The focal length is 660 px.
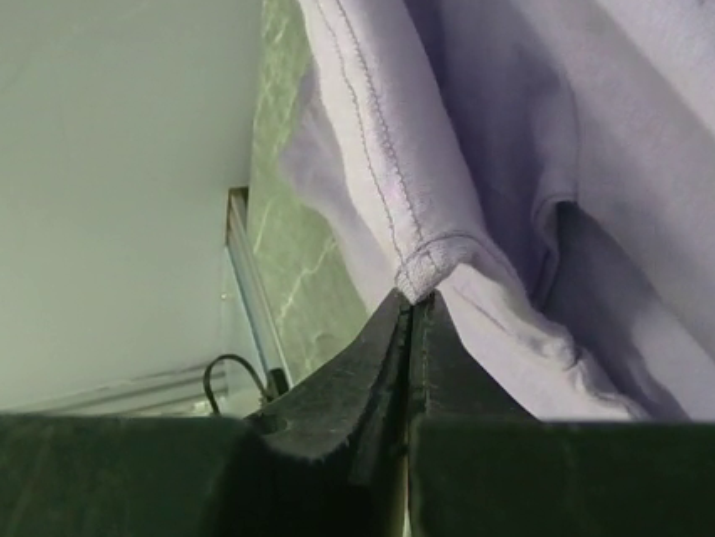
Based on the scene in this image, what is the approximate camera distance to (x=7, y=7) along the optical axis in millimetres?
466

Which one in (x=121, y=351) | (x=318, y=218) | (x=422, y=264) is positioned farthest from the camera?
(x=121, y=351)

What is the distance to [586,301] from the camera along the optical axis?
0.182 meters

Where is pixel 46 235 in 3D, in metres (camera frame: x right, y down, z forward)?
(-0.281, -0.031, 0.635)

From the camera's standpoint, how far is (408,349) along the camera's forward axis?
0.108 meters

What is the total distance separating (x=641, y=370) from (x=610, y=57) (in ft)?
0.264

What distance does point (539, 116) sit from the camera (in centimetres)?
18.3

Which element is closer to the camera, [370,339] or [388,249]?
[370,339]

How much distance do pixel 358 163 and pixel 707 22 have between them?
0.084 metres

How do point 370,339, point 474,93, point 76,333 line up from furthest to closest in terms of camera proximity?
1. point 76,333
2. point 474,93
3. point 370,339

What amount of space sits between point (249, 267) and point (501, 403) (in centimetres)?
55.9

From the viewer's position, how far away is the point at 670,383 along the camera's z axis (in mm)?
156

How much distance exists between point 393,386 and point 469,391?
1.1 centimetres

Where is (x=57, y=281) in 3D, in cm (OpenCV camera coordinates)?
(-29.1, 1.1, 68.5)

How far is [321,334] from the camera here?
444mm

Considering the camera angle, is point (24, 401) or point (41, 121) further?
point (24, 401)

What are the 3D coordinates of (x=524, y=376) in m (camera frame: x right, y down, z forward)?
(0.051, 0.033, 0.197)

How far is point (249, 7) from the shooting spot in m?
0.511

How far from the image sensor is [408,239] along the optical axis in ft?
0.458

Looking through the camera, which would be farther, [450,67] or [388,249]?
[450,67]

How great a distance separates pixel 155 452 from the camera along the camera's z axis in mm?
35

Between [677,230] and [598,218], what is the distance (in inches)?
1.08

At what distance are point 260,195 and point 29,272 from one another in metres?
0.260
